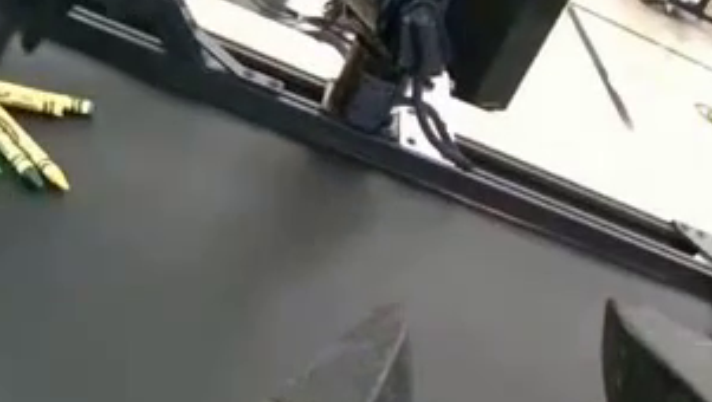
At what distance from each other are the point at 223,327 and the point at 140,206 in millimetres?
102

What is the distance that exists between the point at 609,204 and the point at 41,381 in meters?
0.51

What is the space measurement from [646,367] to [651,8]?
585.0cm

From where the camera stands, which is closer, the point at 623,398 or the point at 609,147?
the point at 623,398

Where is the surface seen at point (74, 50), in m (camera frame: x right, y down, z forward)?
(-0.206, -0.111, 0.586)

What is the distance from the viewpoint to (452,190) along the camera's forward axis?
627 millimetres

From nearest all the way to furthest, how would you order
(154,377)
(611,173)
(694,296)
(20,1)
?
1. (154,377)
2. (20,1)
3. (694,296)
4. (611,173)

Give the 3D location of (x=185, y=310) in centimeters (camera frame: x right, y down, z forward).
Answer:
(-9.0, 5.9, 42.1)

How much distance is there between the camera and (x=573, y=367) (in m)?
0.51

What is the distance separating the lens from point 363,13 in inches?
22.54

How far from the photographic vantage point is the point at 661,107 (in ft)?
13.01

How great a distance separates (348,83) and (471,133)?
18.3cm

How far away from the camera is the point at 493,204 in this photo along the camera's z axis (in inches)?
24.91

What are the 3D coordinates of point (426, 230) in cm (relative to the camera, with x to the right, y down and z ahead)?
(5.4, 2.2, 57.2)

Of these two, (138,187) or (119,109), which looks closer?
(138,187)

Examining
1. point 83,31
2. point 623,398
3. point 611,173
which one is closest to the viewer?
point 623,398

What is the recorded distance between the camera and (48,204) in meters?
0.45

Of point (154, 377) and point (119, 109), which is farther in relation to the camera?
point (119, 109)

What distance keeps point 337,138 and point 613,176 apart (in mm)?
2631

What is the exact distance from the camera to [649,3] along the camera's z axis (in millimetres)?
5387

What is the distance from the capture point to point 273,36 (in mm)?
730

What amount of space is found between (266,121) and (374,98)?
0.09 m

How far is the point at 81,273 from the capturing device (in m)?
0.42
